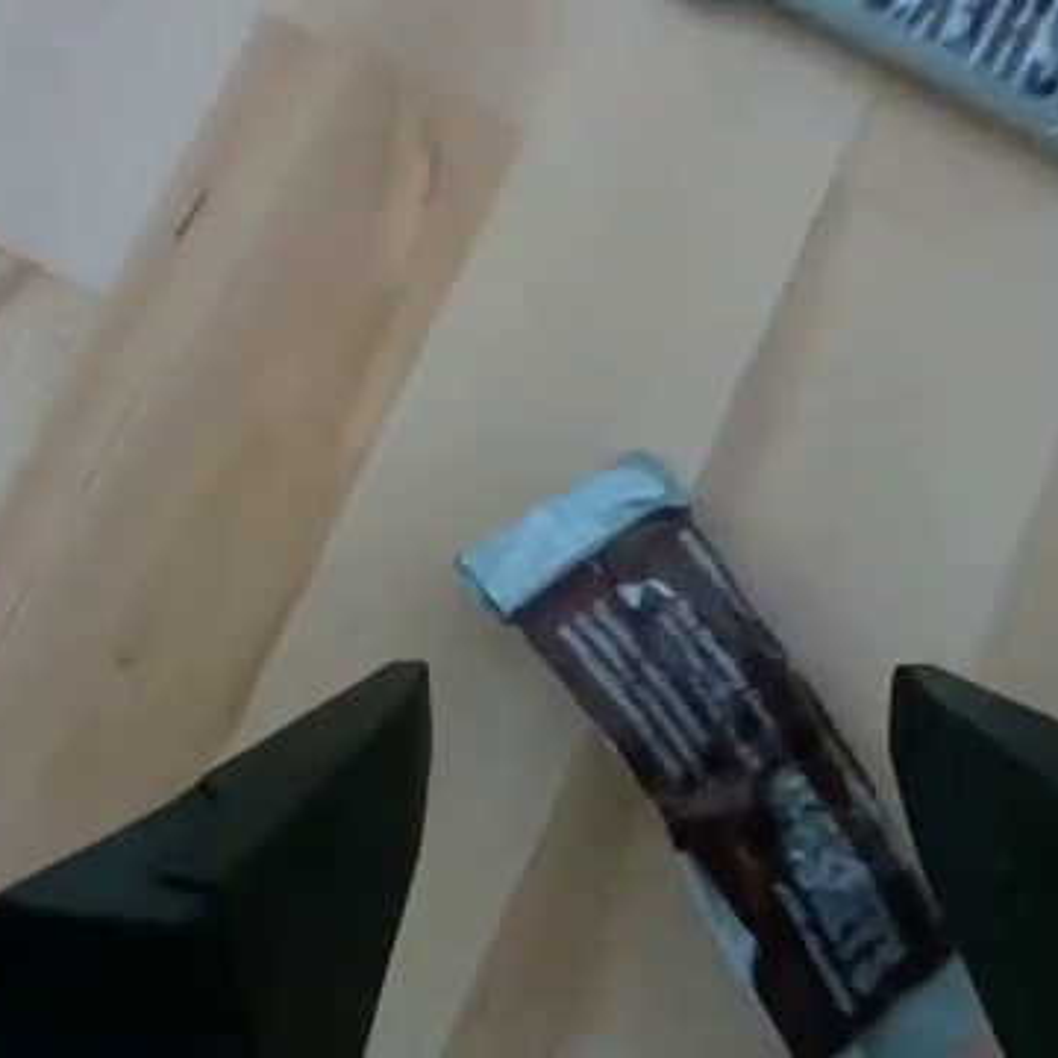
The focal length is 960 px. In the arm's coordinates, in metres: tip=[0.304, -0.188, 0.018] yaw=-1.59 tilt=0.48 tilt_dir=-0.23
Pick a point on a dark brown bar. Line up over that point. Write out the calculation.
Dark brown bar: at (733, 794)
Going straight down, the gripper lands at: (651, 699)
Gap right in the image: about 0.009 m
Gap up in the image: about -0.012 m
Image right, in the arm's axes = (cos(yaw), sin(yaw)) = (cos(-1.59), sin(-1.59)) = (-0.019, -1.000)
Image up, in the arm's axes = (-sin(yaw), cos(yaw)) = (1.000, -0.019)
Move = gap right * image right + gap up * image up = 0.009 * (-0.019, -1.000) + (-0.012) * (1.000, -0.019) = (-0.012, -0.009) m
Goal = tip + move = (0.304, -0.188) + (-0.012, -0.009) = (0.292, -0.197) m
Length of the move = sqrt((-0.012)^2 + (-0.009)^2) = 0.015 m
Already lined up (within 0.02 m)? 0.015 < 0.02, so yes
